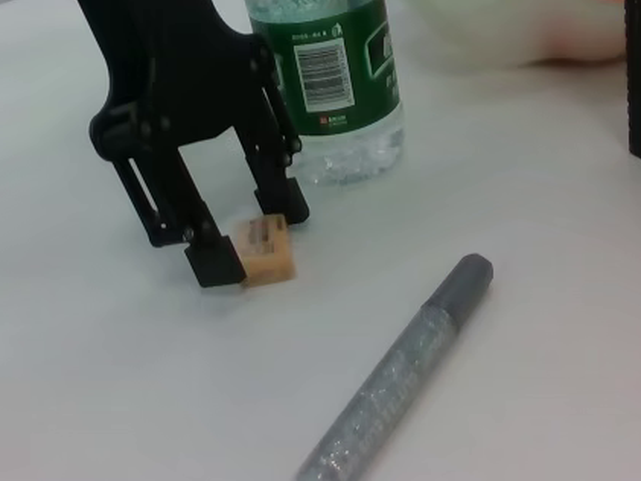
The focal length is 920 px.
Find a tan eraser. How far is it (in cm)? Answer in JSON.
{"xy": [268, 248], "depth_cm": 35.9}
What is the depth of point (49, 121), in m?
0.562
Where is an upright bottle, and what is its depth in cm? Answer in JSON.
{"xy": [322, 25], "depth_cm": 37.7}
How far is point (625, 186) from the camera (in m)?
0.365
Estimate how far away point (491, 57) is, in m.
0.482
